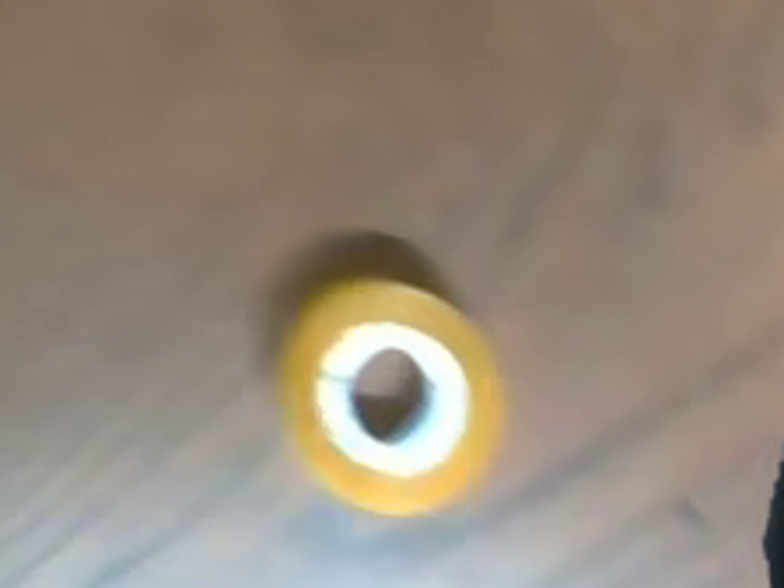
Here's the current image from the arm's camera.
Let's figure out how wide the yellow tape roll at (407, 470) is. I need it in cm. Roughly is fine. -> ~5 cm
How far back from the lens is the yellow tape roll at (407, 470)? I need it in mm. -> ~281 mm
